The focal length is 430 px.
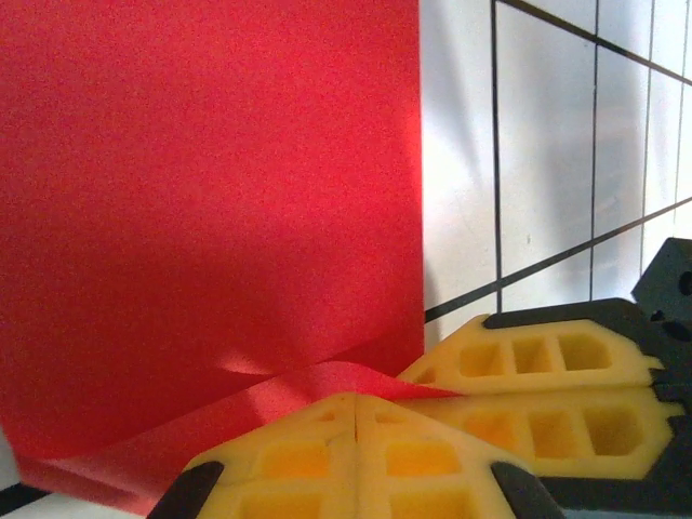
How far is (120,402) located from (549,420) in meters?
0.087

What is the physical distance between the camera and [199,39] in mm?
76

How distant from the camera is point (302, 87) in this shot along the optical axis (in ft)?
0.302

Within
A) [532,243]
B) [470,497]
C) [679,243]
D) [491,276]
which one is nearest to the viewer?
[470,497]

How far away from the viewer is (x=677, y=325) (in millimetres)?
104

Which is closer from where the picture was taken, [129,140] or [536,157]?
[129,140]

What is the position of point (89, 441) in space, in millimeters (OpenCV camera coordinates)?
(-42, 29, 69)

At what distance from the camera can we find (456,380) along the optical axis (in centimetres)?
10.7

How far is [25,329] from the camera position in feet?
0.205

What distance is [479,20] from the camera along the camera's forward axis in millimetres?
136

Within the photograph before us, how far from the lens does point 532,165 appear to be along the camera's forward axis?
17.0cm

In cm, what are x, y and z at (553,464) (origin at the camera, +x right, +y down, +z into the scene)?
(4.2, 4.1, 8.6)

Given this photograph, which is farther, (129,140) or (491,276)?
(491,276)

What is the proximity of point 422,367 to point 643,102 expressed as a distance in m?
0.263

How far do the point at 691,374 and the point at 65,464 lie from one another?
123 mm

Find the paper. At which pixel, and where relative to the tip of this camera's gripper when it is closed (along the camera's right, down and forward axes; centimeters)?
(216, 195), offset (-2.6, -4.7, -1.3)

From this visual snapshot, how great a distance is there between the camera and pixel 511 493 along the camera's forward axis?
0.057 meters
